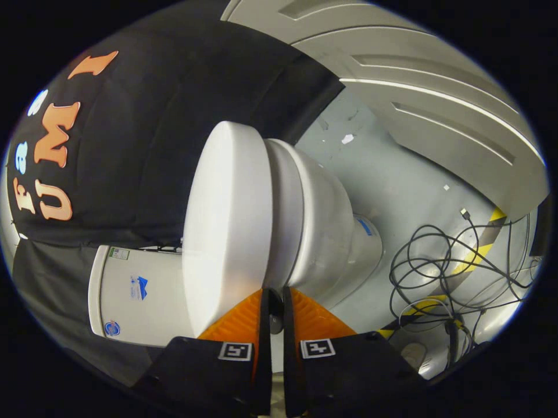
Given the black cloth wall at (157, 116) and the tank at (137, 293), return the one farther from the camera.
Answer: black cloth wall
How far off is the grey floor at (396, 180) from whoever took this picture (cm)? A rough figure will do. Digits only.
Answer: 50
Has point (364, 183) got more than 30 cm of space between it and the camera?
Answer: yes
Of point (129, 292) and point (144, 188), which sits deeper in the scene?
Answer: point (144, 188)
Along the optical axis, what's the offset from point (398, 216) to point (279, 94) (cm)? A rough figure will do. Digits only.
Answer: 27
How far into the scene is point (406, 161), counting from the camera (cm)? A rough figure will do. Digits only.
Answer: 47
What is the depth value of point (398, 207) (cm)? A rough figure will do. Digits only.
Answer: 48
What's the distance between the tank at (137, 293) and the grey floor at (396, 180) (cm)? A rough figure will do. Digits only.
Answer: 84
